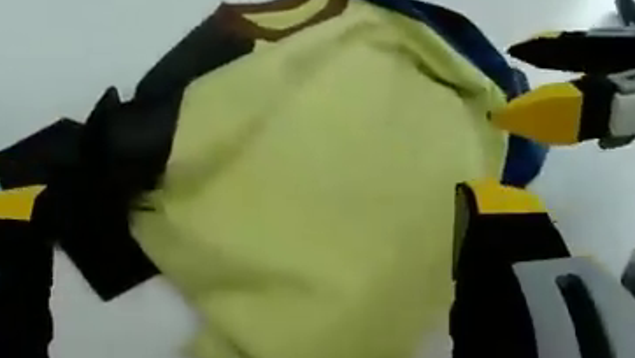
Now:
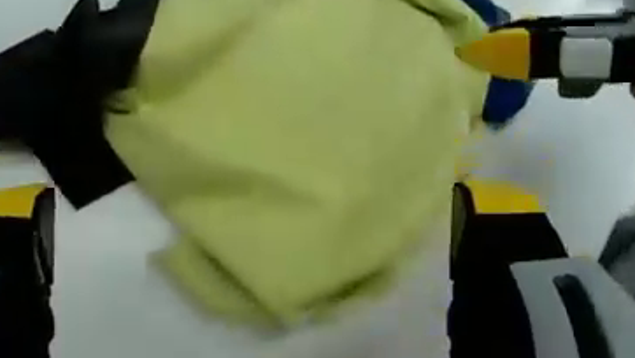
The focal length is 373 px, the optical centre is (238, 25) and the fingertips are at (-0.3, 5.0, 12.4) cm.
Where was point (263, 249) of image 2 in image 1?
[285, 338]
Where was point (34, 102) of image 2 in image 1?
[60, 205]
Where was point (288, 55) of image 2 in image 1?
[309, 141]
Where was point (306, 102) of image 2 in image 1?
[327, 191]
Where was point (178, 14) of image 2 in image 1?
[201, 107]
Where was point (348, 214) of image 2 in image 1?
[367, 303]
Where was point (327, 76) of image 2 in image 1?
[348, 161]
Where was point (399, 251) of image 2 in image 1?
[417, 336]
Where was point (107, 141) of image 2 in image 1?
[134, 239]
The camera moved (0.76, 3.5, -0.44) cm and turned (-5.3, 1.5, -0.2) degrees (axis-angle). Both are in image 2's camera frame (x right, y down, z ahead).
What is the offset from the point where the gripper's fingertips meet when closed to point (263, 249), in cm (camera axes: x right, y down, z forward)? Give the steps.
Match in image 1: (285, 338)
Lens distortion: too large to triangulate
Depth by eye: about 15.4 cm
Right of the camera: about 1.2 cm
Down from the camera: about 10.6 cm
From the fingertips = (right, down, depth) - fingertips = (1.2, 10.6, 15.4) - (-0.3, 5.0, 12.4) = (1.5, 5.6, 3.0) cm
Between the fingers? no
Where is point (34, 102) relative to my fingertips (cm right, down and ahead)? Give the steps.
Match in image 1: (60, 205)
Lens distortion: too large to triangulate
Depth by eye: about 16.1 cm
Right of the camera: about -10.1 cm
Down from the camera: about 3.8 cm
From the fingertips = (right, down, depth) - fingertips = (-10.1, 3.8, 16.1) - (-0.3, 5.0, 12.4) = (-9.8, -1.2, 3.7) cm
Between the fingers? no
